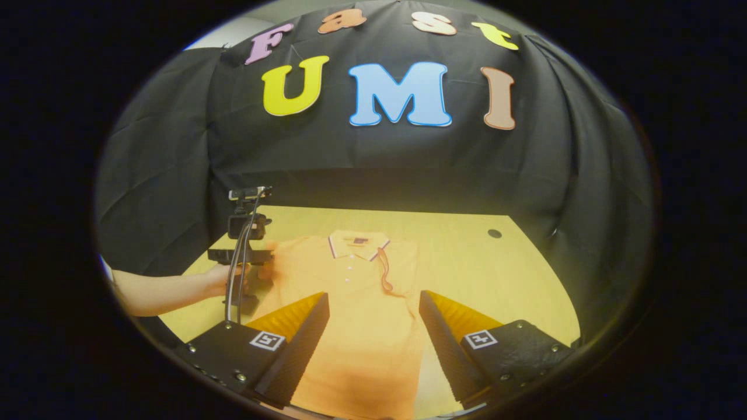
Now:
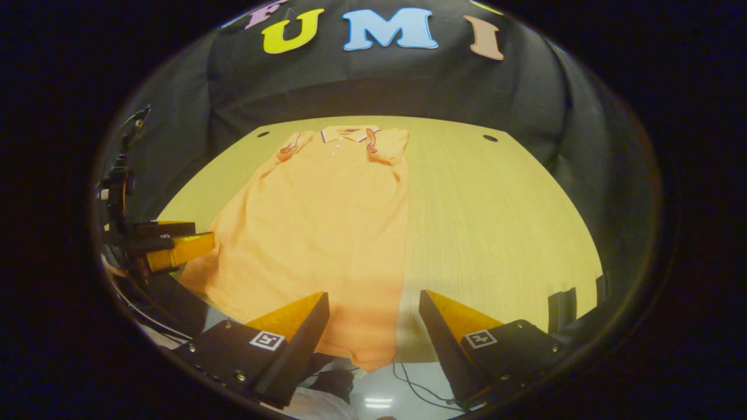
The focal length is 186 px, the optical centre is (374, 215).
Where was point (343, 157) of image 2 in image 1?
[357, 285]
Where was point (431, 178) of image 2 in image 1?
hidden
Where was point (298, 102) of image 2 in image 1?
[301, 186]
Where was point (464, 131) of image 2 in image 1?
[471, 229]
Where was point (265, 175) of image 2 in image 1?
[279, 300]
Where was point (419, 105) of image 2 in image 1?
[427, 198]
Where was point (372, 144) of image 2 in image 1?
[385, 271]
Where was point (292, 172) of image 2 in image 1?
hidden
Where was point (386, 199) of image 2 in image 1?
[402, 341]
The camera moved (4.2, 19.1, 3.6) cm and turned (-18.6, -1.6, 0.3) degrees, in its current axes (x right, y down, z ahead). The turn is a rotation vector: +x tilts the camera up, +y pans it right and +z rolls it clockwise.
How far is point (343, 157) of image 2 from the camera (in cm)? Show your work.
Match in image 1: (357, 285)
Lens distortion: too large to triangulate
Depth by eye ≈ 39.1 cm
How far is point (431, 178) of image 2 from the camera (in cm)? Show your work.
Match in image 1: hidden, so can't triangulate
Depth by eye ≈ 32.8 cm
